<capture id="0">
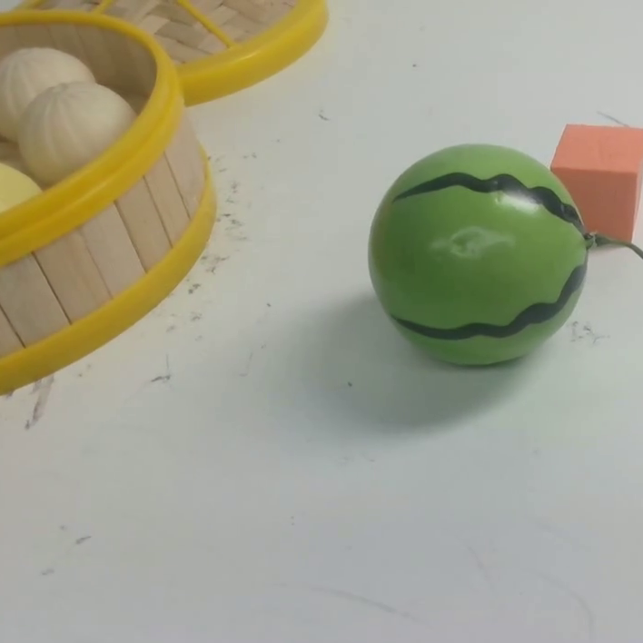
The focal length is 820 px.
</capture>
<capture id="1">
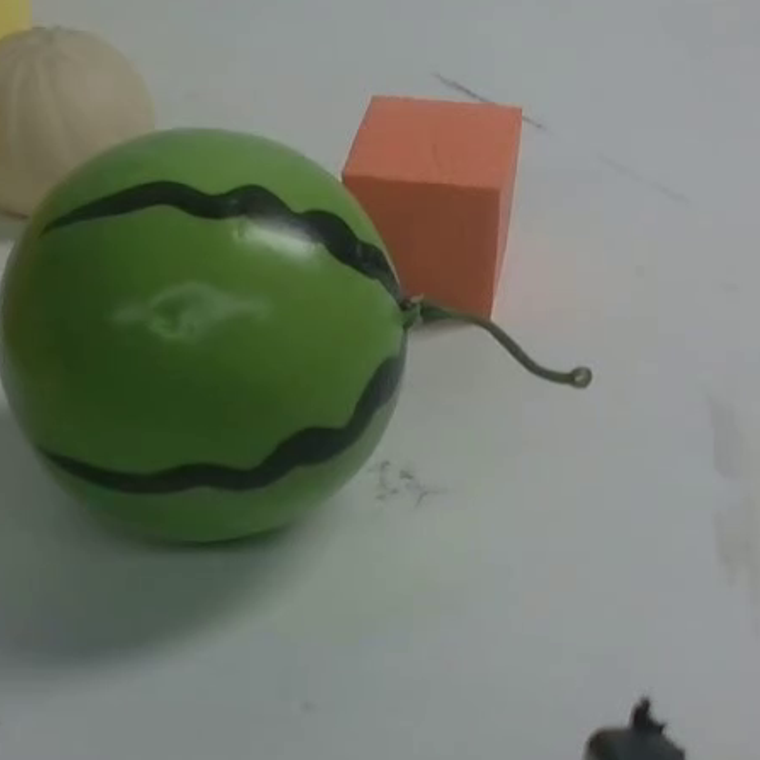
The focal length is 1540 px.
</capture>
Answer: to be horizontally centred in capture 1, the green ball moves right.
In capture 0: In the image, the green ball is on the right.
